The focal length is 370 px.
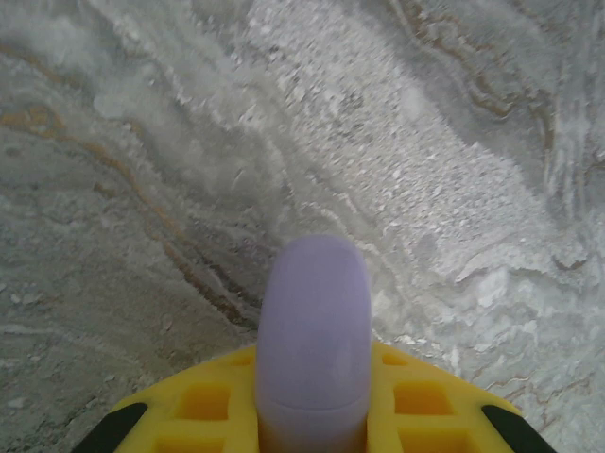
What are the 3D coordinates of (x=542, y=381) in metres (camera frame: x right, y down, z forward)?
(0.127, 0.084, 0.198)

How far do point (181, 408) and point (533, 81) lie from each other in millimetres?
198

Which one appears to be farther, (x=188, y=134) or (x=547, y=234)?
(x=547, y=234)

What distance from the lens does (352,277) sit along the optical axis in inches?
2.77

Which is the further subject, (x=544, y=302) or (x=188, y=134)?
(x=544, y=302)

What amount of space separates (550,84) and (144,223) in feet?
0.652

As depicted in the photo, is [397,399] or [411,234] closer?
[397,399]

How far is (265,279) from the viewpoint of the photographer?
4.24 inches

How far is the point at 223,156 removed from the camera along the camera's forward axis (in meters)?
0.099

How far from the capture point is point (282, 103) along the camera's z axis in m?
0.107

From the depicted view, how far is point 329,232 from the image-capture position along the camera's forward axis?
0.118 metres

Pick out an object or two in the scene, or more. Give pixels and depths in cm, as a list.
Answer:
- purple case (312, 321): 6.1 cm

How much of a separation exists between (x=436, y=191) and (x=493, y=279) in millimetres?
57

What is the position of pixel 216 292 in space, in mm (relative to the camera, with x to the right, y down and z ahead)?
(-25, 18, 100)

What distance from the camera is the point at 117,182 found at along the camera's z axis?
8.6cm

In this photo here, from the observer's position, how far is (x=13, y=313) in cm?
7.7

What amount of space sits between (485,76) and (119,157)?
0.145 metres

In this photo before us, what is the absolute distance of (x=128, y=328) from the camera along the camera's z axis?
8.9cm
